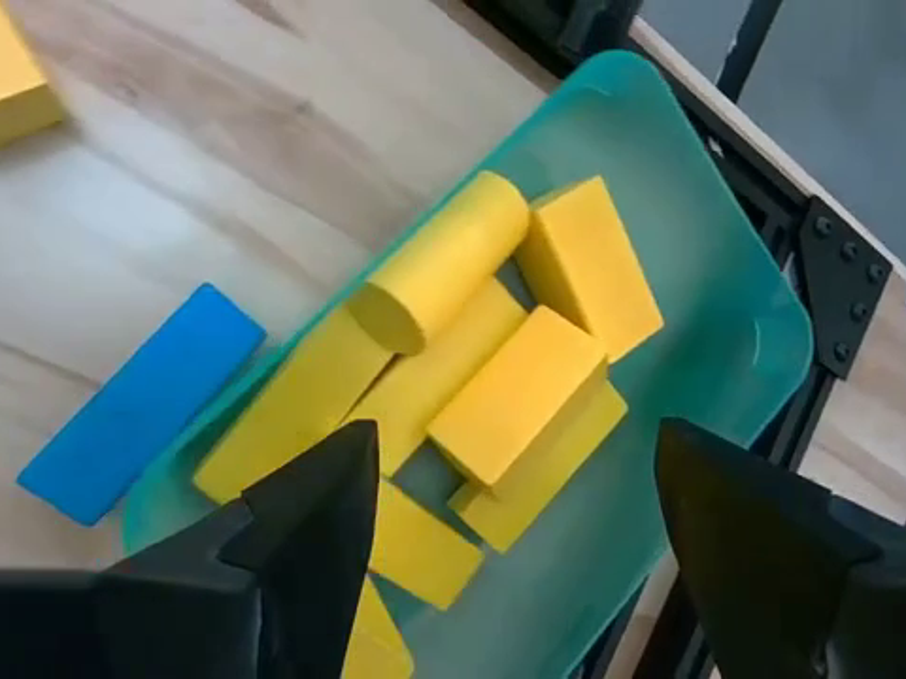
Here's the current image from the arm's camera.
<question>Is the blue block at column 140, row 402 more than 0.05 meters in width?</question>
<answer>No</answer>
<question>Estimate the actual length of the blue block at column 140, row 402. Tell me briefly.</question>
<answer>About 0.075 meters, I think.</answer>
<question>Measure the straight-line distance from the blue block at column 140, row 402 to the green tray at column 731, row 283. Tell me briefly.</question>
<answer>0.198 meters or so.</answer>
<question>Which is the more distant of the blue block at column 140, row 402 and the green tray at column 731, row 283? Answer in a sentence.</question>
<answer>The green tray lies farther out.</answer>
